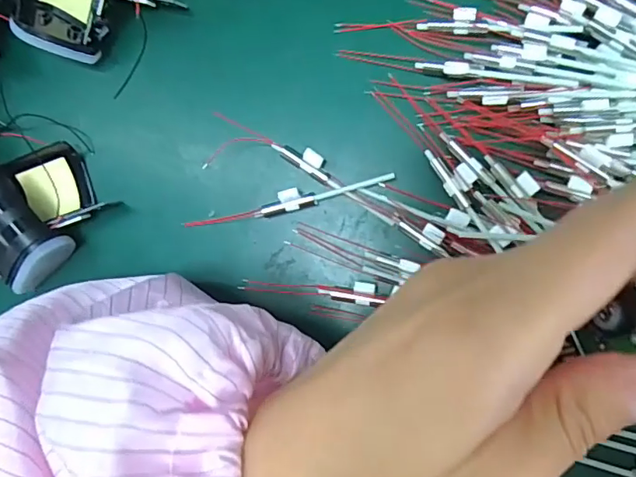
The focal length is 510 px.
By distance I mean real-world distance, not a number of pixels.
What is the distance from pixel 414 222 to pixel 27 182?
175 millimetres

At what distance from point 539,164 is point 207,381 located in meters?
0.146

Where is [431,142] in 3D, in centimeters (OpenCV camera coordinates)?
(4.5, -3.8, 20.4)

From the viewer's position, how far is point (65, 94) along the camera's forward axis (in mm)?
230

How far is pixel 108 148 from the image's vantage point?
232mm

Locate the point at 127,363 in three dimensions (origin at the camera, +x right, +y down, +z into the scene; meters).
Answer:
(-0.047, 0.031, 0.126)

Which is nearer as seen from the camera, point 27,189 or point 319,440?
point 319,440

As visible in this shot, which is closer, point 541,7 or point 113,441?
point 113,441

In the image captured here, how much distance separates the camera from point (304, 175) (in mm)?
212

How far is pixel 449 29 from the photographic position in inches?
7.98

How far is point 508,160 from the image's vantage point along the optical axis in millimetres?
198

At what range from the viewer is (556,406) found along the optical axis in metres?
0.110

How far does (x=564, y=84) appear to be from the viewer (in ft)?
0.624

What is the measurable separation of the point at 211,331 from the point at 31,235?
12.1cm

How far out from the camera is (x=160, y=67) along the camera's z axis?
230 millimetres

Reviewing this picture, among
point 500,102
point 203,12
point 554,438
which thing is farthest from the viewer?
point 203,12

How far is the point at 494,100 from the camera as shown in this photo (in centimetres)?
19.2

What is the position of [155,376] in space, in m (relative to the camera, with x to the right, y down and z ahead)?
(-0.040, 0.034, 0.127)

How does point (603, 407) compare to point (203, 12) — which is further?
point (203, 12)

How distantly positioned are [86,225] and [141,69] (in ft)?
0.245

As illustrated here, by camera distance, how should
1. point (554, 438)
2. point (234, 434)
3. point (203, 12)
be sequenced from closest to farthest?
point (554, 438), point (234, 434), point (203, 12)

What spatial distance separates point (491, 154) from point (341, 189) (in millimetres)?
60

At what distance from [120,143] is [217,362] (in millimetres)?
138
